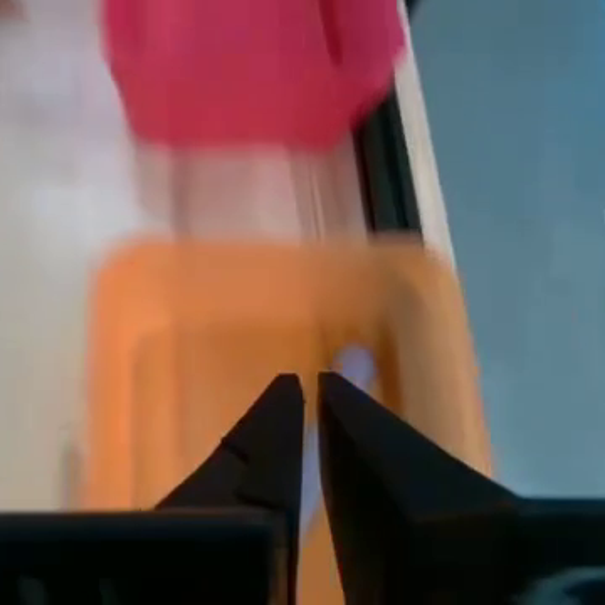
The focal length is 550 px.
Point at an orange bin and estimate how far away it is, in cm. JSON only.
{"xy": [220, 313], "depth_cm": 23.9}
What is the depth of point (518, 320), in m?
1.248
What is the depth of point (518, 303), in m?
1.264
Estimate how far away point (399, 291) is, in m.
0.215
